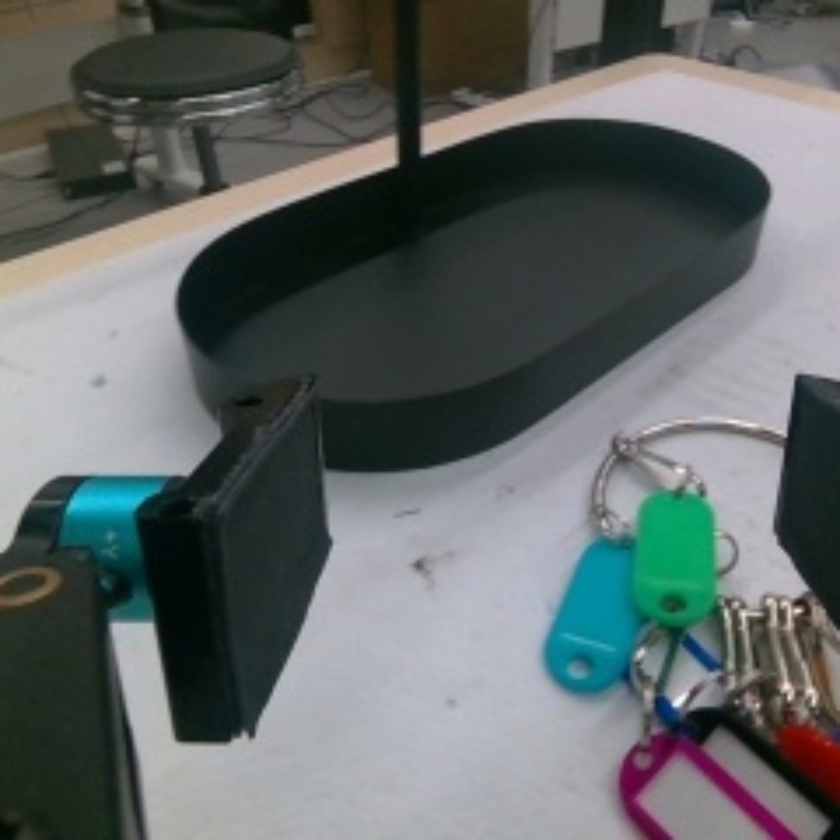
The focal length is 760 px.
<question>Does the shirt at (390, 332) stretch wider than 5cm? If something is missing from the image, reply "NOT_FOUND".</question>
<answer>NOT_FOUND</answer>
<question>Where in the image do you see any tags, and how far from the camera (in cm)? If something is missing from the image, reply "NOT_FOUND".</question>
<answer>(673, 579), 20.1cm</answer>
